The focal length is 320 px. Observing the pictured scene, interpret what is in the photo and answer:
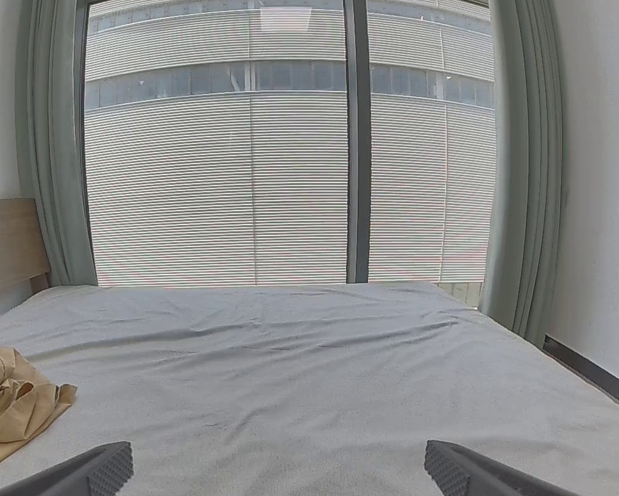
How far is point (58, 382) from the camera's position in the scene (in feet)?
1.822

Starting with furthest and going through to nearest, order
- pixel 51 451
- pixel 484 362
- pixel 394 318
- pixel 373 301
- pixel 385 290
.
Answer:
pixel 385 290 > pixel 373 301 > pixel 394 318 > pixel 484 362 > pixel 51 451

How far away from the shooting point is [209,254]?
5.137 feet

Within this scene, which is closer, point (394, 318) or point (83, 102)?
point (394, 318)

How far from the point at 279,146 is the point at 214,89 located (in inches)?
17.22

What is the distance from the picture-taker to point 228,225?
1.562 metres

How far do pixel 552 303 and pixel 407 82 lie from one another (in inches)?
55.03

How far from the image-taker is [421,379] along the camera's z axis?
0.660m

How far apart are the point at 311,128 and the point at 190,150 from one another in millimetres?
613

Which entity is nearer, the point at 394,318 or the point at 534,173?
the point at 394,318

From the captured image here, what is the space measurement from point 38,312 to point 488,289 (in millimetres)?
2082

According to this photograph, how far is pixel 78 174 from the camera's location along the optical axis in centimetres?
131.2

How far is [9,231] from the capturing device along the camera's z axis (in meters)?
1.072

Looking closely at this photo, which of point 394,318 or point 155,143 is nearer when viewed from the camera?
point 394,318

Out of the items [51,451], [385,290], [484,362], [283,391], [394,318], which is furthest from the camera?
[385,290]

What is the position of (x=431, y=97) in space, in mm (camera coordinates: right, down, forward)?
(625, -772, 1518)

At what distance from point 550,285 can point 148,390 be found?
1.909 metres

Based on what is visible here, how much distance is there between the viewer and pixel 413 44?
1482mm

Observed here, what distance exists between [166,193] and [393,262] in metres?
1.195

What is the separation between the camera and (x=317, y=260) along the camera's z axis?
164.8 centimetres

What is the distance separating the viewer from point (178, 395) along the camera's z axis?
0.572 meters

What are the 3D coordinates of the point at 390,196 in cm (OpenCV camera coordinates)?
(39.9, -25.3, 154.6)

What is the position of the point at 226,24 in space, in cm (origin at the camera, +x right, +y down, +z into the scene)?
(-39.8, -116.6, 143.0)
